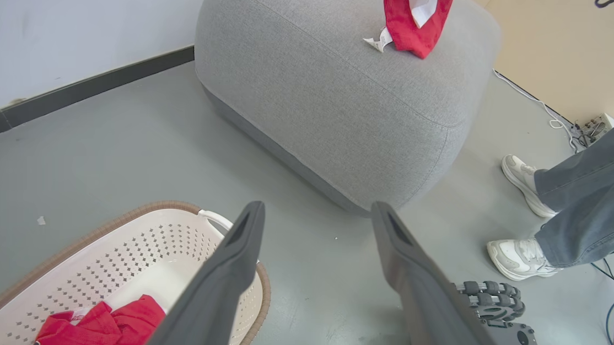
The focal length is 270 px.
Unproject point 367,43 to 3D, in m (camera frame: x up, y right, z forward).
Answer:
(0.207, 0.097, 0.431)

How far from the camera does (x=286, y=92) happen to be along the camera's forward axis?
18.99 inches

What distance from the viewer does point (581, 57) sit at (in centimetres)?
129.8

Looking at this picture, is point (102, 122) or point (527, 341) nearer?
point (527, 341)

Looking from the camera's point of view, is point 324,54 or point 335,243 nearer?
point 324,54

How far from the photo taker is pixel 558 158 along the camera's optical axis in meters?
1.202

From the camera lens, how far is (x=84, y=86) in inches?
24.31

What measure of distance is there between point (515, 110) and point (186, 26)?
1.590m

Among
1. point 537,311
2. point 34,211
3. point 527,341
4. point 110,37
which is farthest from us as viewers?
point 537,311

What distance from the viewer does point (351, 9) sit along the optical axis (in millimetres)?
473

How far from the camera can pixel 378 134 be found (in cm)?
43.1

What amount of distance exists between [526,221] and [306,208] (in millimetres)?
774

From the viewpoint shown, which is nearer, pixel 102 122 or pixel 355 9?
pixel 355 9

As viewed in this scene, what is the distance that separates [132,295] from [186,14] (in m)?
0.662

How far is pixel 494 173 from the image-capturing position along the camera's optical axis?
97.1cm

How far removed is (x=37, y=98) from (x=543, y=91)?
2.161m

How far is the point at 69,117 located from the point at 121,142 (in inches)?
5.10

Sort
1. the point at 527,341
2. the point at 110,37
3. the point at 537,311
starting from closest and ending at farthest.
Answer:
the point at 527,341
the point at 110,37
the point at 537,311

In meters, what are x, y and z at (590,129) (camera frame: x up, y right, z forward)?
(0.250, 1.631, 1.419)

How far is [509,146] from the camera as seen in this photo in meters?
1.133

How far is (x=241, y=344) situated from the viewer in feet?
1.030

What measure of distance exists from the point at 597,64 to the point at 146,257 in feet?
6.874

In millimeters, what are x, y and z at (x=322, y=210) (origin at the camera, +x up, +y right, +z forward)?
(-90, 37, 644)
